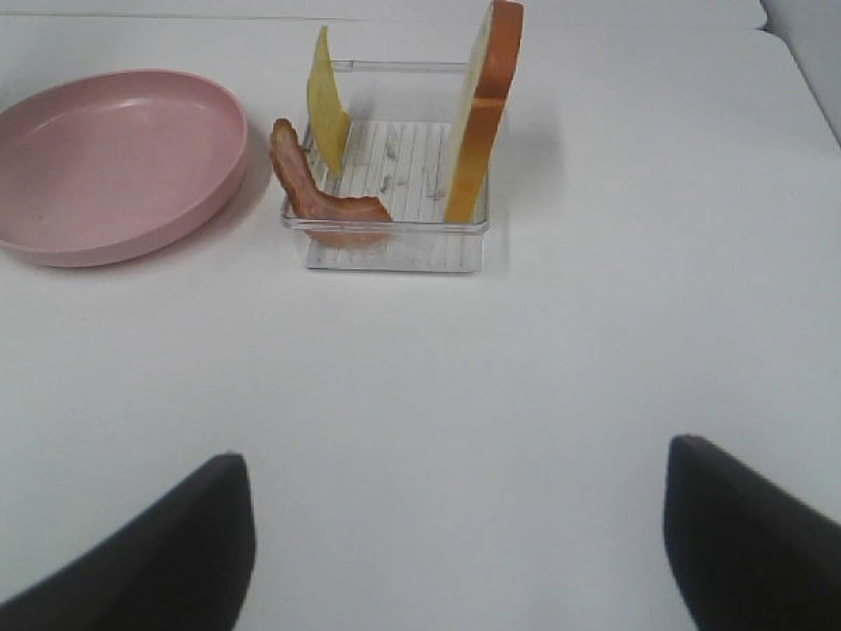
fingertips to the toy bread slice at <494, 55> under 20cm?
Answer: No
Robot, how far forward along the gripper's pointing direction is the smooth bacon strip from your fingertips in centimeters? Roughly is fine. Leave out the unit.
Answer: 34
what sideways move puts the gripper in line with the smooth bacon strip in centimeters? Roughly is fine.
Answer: left by 8
